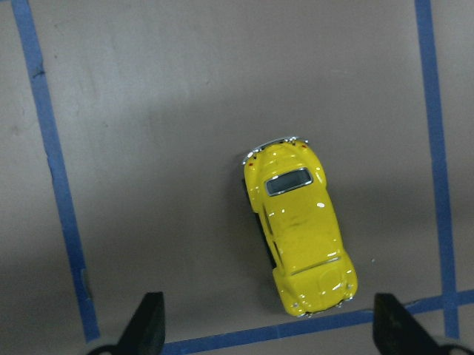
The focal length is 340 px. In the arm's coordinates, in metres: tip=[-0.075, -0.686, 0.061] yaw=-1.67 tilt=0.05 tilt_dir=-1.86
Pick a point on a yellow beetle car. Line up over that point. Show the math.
Yellow beetle car: at (315, 276)
Spot straight below the gripper: (253, 257)
Error right in the picture ≈ 0.034 m
Error up in the picture ≈ -0.005 m
Picture right, in the arm's axes = (cos(yaw), sin(yaw)) = (cos(-1.67), sin(-1.67)) = (-0.099, -0.995)
Picture up, in the arm's axes = (-sin(yaw), cos(yaw)) = (0.995, -0.099)
Move = error right · picture right + error up · picture up = 0.034 · (-0.099, -0.995) + (-0.005) · (0.995, -0.099) = (-0.008, -0.033) m
Goal = tip + move = (-0.075, -0.686) + (-0.008, -0.033) = (-0.083, -0.719) m
Distance to move = √((-0.008)² + (-0.033)²) = 0.034 m
Lined up to begin with (within 0.02 m)? 0.034 ≥ 0.02, so no
